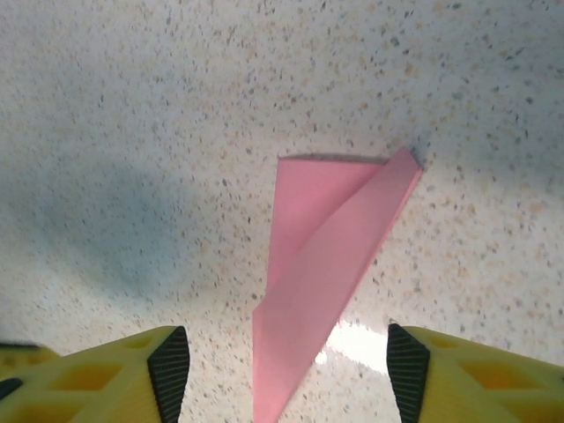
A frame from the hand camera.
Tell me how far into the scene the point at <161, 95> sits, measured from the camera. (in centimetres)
I'd estimate 24 centimetres.
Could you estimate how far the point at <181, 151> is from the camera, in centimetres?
That's 24 centimetres.
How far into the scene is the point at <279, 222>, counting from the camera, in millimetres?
It's 204 millimetres away.
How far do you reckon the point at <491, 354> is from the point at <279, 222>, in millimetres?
My estimate is 143 millimetres.
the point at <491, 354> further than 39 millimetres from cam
Yep.
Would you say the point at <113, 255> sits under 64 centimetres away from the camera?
Yep.
